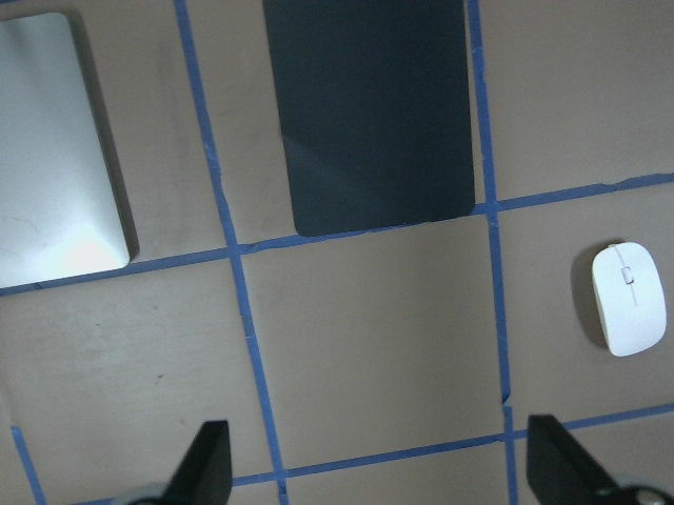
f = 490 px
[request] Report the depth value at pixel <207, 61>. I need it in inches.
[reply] Depth: 16.0 in.
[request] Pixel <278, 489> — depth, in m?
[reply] It's roughly 0.510 m from the lens.
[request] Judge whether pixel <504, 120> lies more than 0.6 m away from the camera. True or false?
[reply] False.
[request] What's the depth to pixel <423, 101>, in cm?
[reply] 41.9 cm.
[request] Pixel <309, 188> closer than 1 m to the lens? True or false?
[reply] True.
